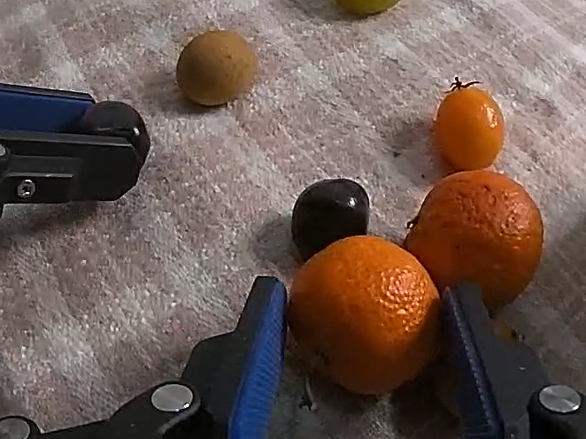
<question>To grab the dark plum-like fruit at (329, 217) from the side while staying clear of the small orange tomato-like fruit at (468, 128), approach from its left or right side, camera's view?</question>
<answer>left</answer>
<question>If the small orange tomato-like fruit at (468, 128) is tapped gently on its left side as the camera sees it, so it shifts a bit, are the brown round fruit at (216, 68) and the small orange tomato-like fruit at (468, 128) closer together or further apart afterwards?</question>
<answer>further apart</answer>
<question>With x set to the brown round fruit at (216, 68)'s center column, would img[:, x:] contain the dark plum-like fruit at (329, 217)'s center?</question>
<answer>yes</answer>
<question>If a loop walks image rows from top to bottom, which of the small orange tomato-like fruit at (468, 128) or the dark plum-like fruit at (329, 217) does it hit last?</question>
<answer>the dark plum-like fruit</answer>
